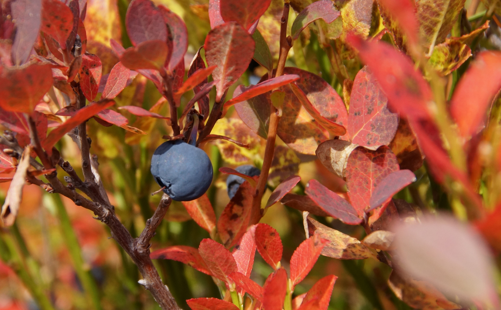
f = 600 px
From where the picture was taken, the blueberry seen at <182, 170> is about 85 mm away.
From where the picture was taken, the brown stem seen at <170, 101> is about 80 mm away.
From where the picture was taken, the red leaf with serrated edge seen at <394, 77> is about 65 mm away.
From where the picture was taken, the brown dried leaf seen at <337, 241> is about 91 mm away.
